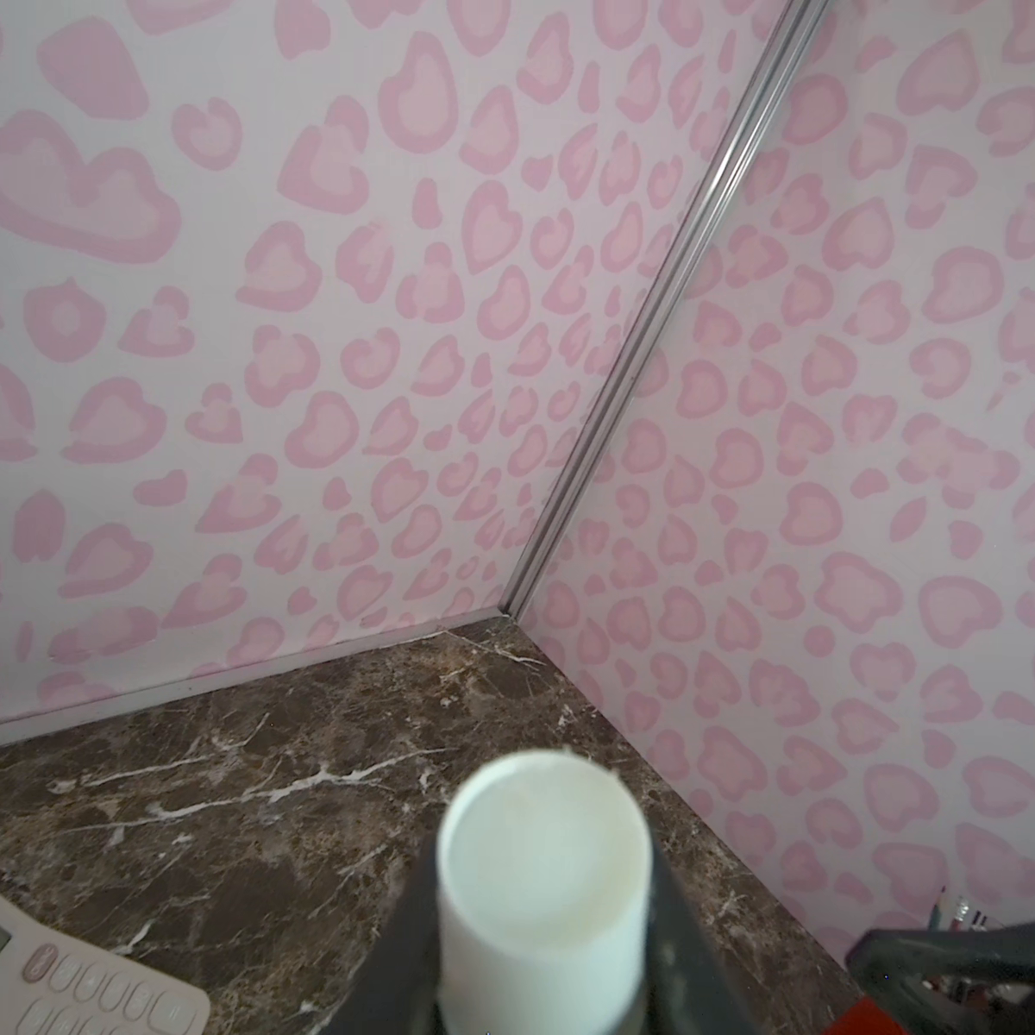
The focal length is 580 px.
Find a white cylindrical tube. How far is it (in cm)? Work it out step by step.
Position in the image: (546, 843)
Endpoints: (437, 892), (649, 892)
Span in the image = 649 − 437 = 212 px
Actual span ≈ 2.2 cm
Depth = focal length × actual span / span in the image = 580 × 2.2 / 212 = 6.0 cm
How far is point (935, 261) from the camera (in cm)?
60.7
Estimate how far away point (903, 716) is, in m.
0.638
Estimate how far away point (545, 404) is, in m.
0.738
